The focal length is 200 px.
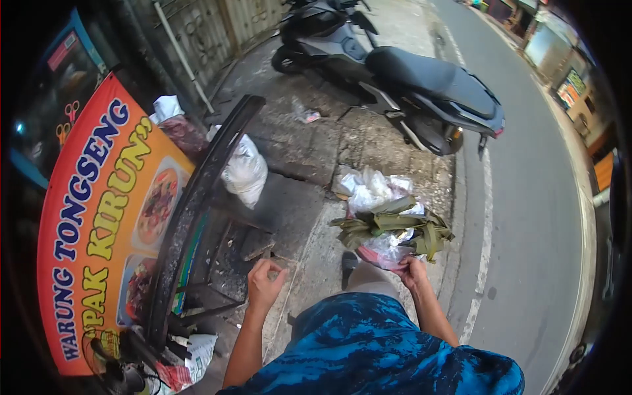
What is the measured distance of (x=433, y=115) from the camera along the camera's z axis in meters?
1.093

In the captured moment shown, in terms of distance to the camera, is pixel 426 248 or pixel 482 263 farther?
pixel 482 263

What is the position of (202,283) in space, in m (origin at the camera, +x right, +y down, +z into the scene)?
(-0.777, 0.554, 1.128)

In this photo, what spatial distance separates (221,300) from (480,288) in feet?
6.329

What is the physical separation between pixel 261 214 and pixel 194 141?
2.342ft

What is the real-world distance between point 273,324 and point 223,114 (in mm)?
1698

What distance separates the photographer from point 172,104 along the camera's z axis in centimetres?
71.0

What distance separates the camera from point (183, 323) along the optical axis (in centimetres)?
57.0

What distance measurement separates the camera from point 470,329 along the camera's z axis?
0.957 metres

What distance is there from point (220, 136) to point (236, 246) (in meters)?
0.823

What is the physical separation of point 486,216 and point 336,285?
142.0 centimetres

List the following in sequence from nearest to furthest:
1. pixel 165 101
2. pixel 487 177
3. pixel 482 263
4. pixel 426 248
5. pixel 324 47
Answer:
pixel 426 248, pixel 165 101, pixel 324 47, pixel 482 263, pixel 487 177

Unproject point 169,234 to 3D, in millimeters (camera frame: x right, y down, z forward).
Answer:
(-576, 125, 627)

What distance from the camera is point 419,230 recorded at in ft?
1.833

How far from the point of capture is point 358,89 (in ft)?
4.103

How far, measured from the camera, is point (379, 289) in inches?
22.19

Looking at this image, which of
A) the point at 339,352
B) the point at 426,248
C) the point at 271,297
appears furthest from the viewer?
the point at 426,248

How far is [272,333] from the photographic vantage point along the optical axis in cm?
114.6

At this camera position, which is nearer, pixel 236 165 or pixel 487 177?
pixel 236 165

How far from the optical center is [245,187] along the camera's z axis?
1319mm

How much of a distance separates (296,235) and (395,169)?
2.967 ft

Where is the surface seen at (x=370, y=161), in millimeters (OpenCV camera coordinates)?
(432, -328, 1559)

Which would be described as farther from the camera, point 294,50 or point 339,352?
point 294,50
